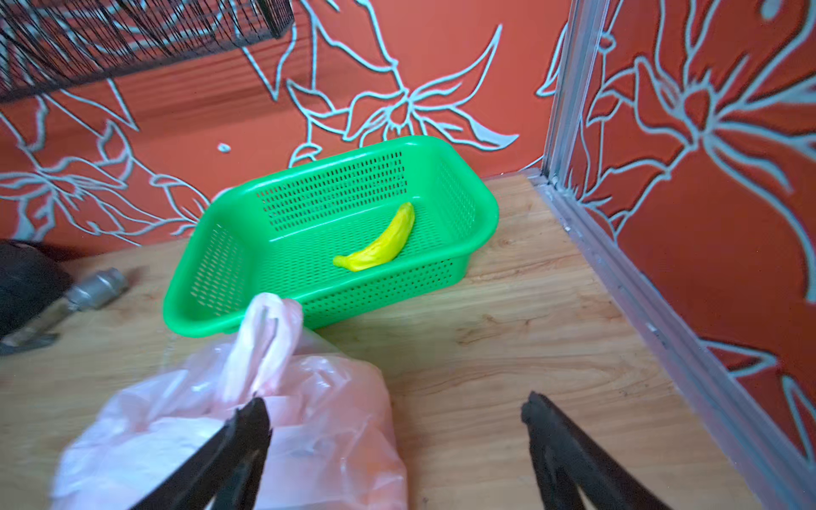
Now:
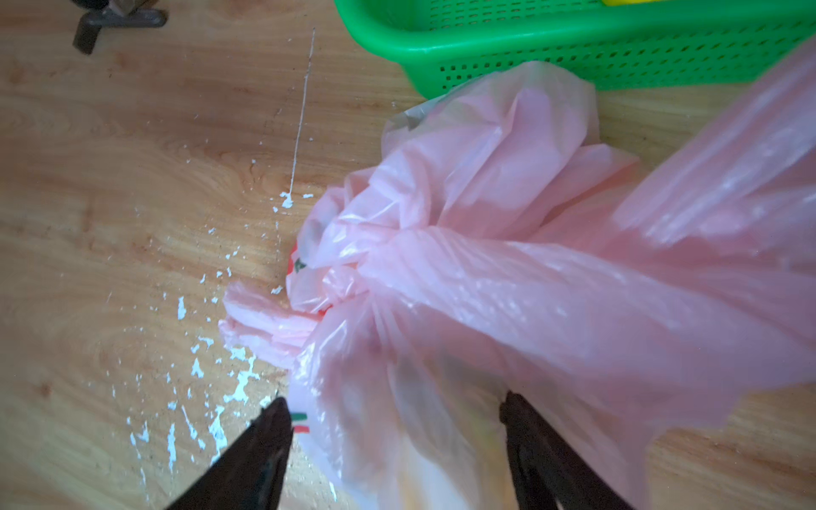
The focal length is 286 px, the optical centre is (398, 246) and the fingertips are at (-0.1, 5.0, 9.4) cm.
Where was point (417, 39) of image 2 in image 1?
[208, 323]
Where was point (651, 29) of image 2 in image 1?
[343, 287]
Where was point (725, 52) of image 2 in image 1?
[413, 280]
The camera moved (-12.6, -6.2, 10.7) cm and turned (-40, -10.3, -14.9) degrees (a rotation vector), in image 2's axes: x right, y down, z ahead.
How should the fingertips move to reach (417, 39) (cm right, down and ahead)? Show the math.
In image 1: (208, 323)
Lens distortion: small
With the camera's turn undone = (208, 323) rotated by (40, 10.3, 14.9) degrees = (272, 69)
Disparity in x = 272 − 417 = -145 px
Pixels from centre = 272 − 398 = -126 px
Depth = (focal length × move right − pixels from centre × move ahead) ÷ disparity = (286 × (-12.6) − (-126) × 10.7) ÷ (-145) = (-3603.6 − (-1348.2)) ÷ (-145) = -2255.4 ÷ (-145) = 15.6 cm
Right of the camera ≈ 1.0 cm
Down from the camera ≈ -10.6 cm
Offset = (right, down, depth) − fingertips = (1.0, -10.6, 15.6) − (-0.1, 5.0, 9.4) = (1.1, -15.6, 6.2) cm
Would closing now pinch that exact spot? no
